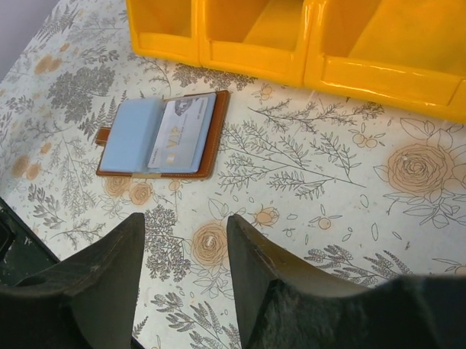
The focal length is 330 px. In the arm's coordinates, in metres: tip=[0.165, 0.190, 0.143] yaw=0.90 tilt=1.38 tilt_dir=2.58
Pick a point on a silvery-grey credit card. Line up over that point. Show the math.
Silvery-grey credit card: at (178, 136)
Where the gripper would land: (275, 275)
Error right in the picture ≈ -0.084 m
Error up in the picture ≈ 0.152 m
Picture right, in the arm's axes = (cos(yaw), sin(yaw)) = (cos(0.90), sin(0.90)) = (0.622, 0.783)
Picture up, in the arm's axes = (-sin(yaw), cos(yaw)) = (-0.783, 0.622)
Move = error right × picture right + error up × picture up = -0.084 × (0.622, 0.783) + 0.152 × (-0.783, 0.622) = (-0.171, 0.029) m
New position = tip + move = (0.165, 0.190) + (-0.171, 0.029) = (-0.006, 0.219) m
Length of the move = √((-0.171)² + 0.029²) = 0.173 m
Already lined up (within 0.02 m)? 0.173 ≥ 0.02, so no
